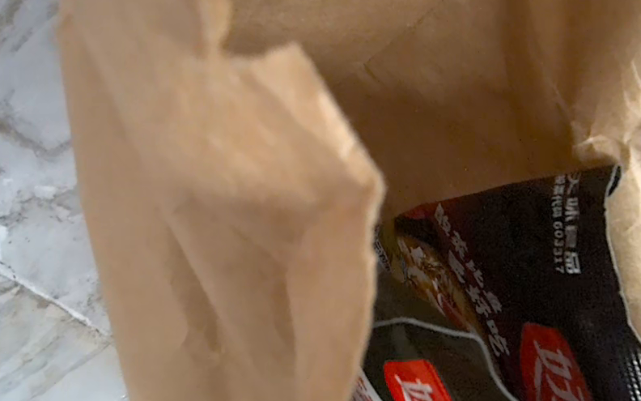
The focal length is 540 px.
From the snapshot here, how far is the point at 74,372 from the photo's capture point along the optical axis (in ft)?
0.998

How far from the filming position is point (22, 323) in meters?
0.299

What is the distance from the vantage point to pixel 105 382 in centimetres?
30.8

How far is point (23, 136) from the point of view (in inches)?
12.01

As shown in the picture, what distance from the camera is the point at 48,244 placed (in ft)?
1.000

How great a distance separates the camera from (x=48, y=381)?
30.0 cm

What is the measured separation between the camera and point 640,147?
0.123m
